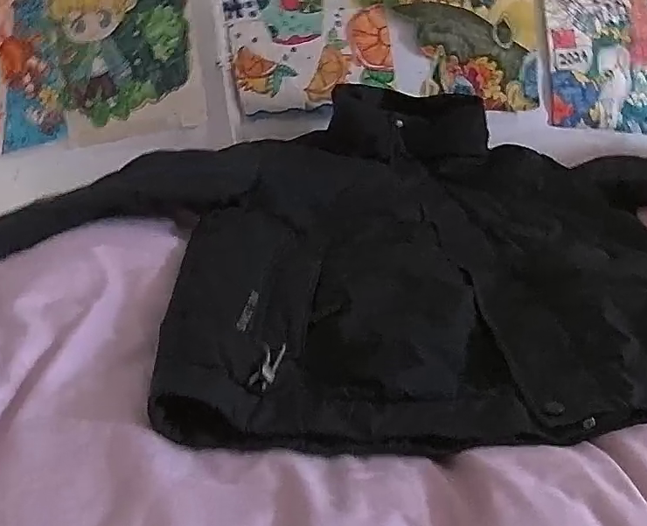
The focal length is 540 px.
depth of the point at 388,231:
535 millimeters
farther of the point at 522,228 and the point at 504,76:
the point at 504,76
more remote of the point at 455,77 and the point at 102,254:
the point at 455,77
